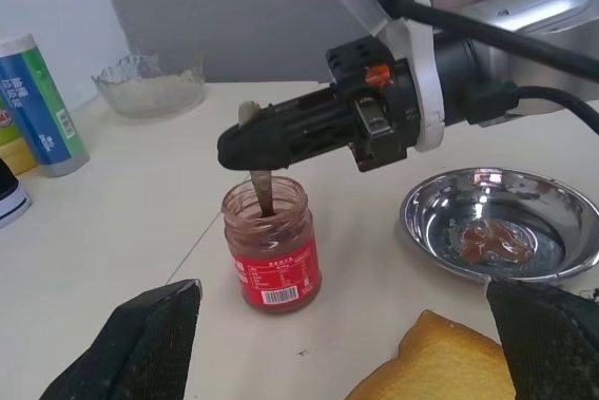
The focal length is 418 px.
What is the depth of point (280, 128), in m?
0.210
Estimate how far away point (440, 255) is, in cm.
29.2
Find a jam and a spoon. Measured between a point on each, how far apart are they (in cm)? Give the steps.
Jam: at (273, 258), depth ≈ 23.7 cm
Spoon: at (259, 193), depth ≈ 23.9 cm
Offset in the image plane ≈ 3.8 cm
Depth offset = 23.9 − 23.7 = 0.2 cm
Distance = √(offset in the image plane² + depth offset²) = √(3.8² + 0.2²) = 3.8 cm
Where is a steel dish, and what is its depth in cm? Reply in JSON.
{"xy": [505, 223], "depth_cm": 31.1}
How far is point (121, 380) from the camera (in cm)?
6.1
